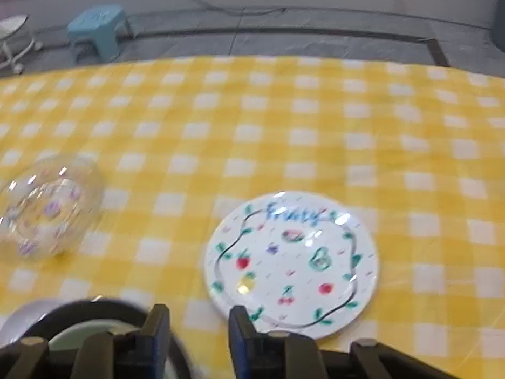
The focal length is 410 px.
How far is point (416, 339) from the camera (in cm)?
28.1
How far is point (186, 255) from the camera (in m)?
0.37
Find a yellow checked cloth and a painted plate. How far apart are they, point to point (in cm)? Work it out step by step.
Yellow checked cloth: at (489, 200), depth ≈ 34.3 cm
Painted plate: at (291, 256), depth ≈ 34.3 cm
Offset across the image ≈ 22.7 cm
Depth offset = 34.3 − 34.3 = 0.0 cm
Straight-line distance = √(offset across the image² + depth offset²) = √(22.7² + 0.0²) = 22.7 cm
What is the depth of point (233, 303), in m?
0.32
